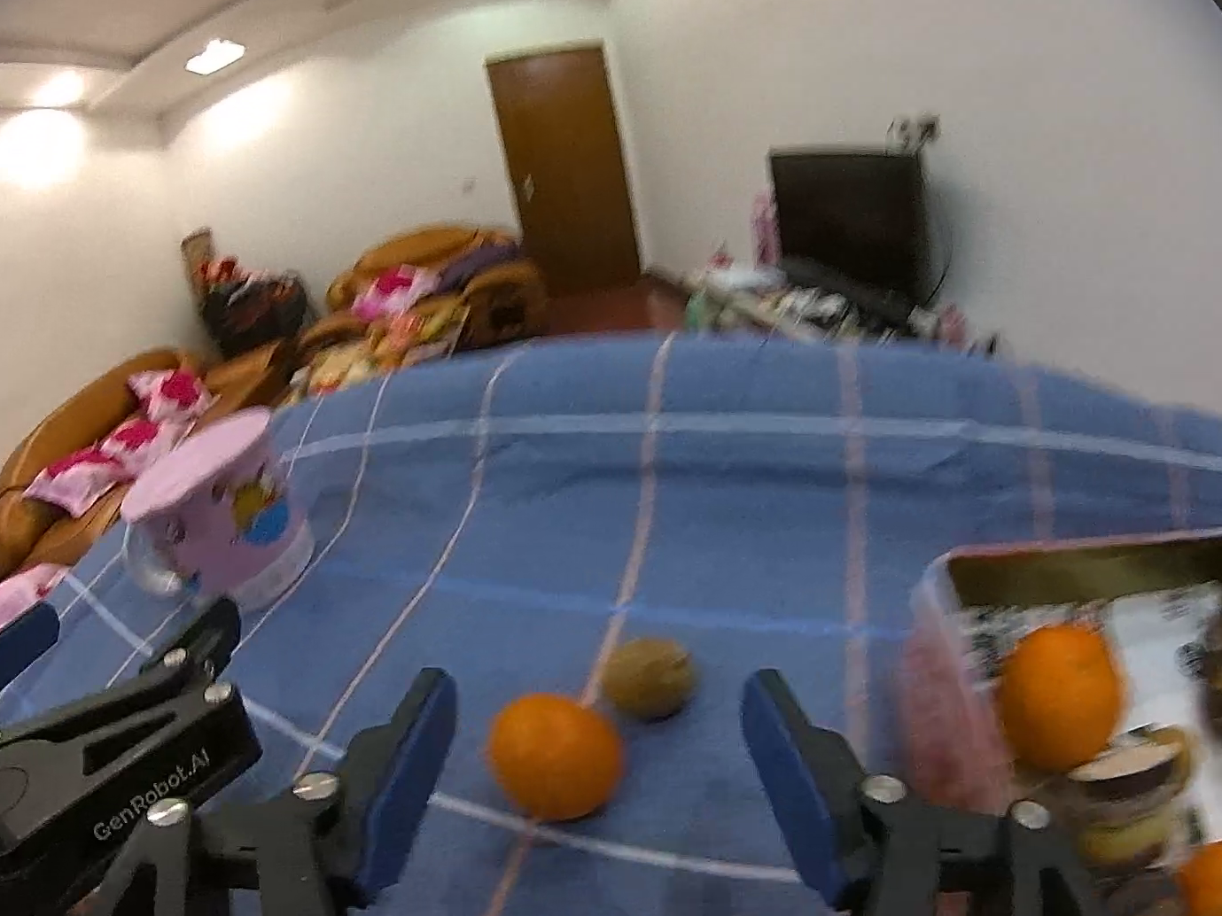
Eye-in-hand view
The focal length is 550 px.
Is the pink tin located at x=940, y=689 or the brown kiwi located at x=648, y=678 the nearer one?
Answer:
pink tin
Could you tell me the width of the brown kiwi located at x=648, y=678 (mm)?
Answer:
28
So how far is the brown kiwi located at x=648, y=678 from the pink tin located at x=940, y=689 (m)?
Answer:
0.09
